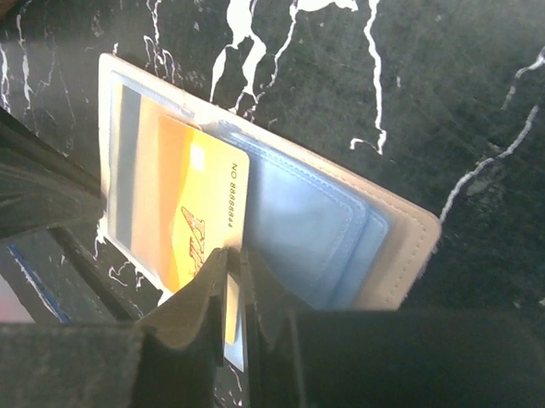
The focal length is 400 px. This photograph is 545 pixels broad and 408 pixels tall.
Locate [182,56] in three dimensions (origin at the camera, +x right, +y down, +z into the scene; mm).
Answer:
(-36, -58, 155)

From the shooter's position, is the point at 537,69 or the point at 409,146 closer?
the point at 537,69

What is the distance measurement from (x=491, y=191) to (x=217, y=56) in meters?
0.10

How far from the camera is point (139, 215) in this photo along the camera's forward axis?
0.631ft

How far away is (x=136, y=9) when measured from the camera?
0.536 feet

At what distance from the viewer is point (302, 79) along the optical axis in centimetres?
12.6

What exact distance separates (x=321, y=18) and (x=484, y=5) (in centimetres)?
4.2

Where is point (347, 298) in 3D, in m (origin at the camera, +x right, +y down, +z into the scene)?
(0.024, 0.031, 0.134)

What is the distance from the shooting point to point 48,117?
23.9 centimetres

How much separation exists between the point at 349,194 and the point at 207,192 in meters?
0.06

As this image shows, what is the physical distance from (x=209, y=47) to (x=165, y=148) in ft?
0.15

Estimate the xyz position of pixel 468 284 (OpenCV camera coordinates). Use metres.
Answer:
(0.053, 0.022, 0.113)

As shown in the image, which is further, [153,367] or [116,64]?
[116,64]

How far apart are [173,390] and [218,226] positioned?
4.24 inches

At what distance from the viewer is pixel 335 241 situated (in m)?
0.13

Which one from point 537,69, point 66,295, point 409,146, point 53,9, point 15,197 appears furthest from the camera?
point 66,295

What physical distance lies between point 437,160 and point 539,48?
0.106 feet

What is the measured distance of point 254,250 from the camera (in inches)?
5.45

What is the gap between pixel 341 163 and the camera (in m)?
0.13

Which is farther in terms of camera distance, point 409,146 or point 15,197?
point 15,197

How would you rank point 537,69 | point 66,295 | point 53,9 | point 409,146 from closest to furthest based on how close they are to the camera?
1. point 537,69
2. point 409,146
3. point 53,9
4. point 66,295

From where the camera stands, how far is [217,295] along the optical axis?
0.320 feet

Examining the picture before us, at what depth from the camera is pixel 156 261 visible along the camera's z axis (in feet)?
0.63
